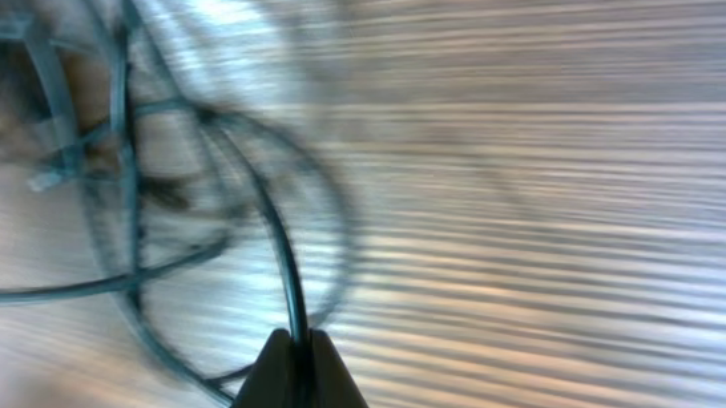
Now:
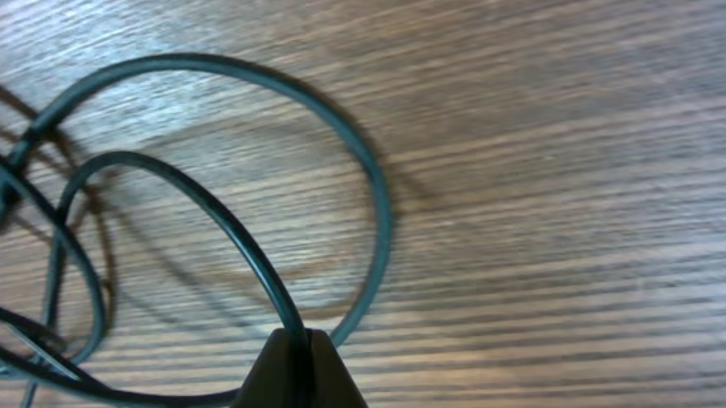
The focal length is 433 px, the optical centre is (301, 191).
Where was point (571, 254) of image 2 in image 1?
[654, 223]
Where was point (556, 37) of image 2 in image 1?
[708, 25]
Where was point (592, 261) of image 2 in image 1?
[672, 233]
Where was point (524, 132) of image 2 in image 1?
[647, 106]
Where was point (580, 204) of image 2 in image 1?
[678, 180]
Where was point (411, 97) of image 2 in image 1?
[553, 56]
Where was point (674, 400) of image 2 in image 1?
[707, 370]
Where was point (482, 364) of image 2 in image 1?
[540, 307]
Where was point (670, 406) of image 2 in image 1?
[701, 374]
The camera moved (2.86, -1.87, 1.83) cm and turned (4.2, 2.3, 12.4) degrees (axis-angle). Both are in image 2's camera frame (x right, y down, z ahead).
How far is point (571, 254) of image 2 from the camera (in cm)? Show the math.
In image 1: (654, 223)
Lens distortion: small
With the camera's turn undone = (654, 223) rotated by (-4.2, -2.3, -12.4) degrees = (629, 181)
Shift in y = 181 - 254 = -73 px
Pixels from centre = 181 - 191 = -10 px
Depth = (focal length * move down - pixels from centre * move ahead) / shift = (433 * (-1.87) - (-10) * 1.83) / (-73) = (-809.71 - (-18.3)) / (-73) = -791.41 / (-73) = 10.8 cm
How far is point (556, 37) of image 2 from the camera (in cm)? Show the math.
In image 1: (708, 25)
Lens distortion: small
With the camera's turn undone = (708, 25) rotated by (-4.2, -2.3, -12.4) degrees = (627, -10)
Shift in x = 627 - 556 = 71 px
Pixels from centre = 627 - 301 = 326 px
Depth = (focal length * move right - pixels from centre * move ahead) / shift = (433 * 2.86 - 326 * 1.83) / 71 = (1238.38 - 596.58) / 71 = 641.8 / 71 = 9.0 cm
